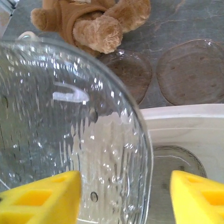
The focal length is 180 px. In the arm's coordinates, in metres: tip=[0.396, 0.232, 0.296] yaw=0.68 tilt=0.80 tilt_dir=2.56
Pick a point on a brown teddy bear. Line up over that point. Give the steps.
Brown teddy bear: at (96, 19)
Where the gripper would land: (171, 170)
Error right in the image ≈ -0.097 m
Error up in the image ≈ 0.255 m
Image right, in the arm's axes = (cos(yaw), sin(yaw)) = (cos(0.68), sin(0.68)) = (0.778, 0.629)
Image up, in the arm's axes = (-sin(yaw), cos(yaw)) = (-0.629, 0.778)
Move = error right × image right + error up × image up = -0.097 × (0.778, 0.629) + 0.255 × (-0.629, 0.778) = (-0.236, 0.137) m
Goal = tip + move = (0.396, 0.232) + (-0.236, 0.137) = (0.160, 0.369) m
Length of the move = √((-0.236)² + 0.137²) = 0.273 m
Lined up before the move (within 0.02 m)? 0.273 ≥ 0.02, so no
